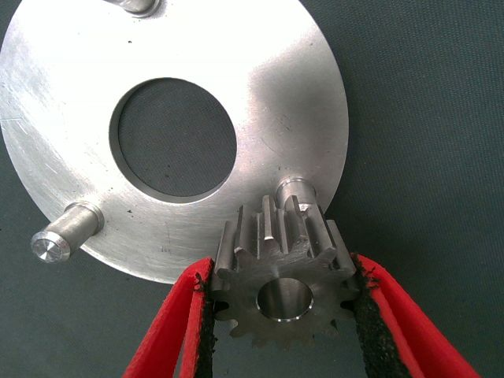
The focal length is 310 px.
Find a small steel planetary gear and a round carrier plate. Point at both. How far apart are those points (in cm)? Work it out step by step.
Small steel planetary gear: pixel (284, 271), depth ≈ 7.9 cm
Round carrier plate: pixel (75, 57), depth ≈ 10.7 cm
Difference in the image plane ≈ 9.9 cm
Depth difference = 10.7 - 7.9 = 2.8 cm
Total distance = sqrt(difference in the image plane^2 + depth difference^2) = sqrt(9.9^2 + 2.8^2) = 10.3 cm
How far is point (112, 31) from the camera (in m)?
0.103
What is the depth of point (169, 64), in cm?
10.8
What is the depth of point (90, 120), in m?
0.116
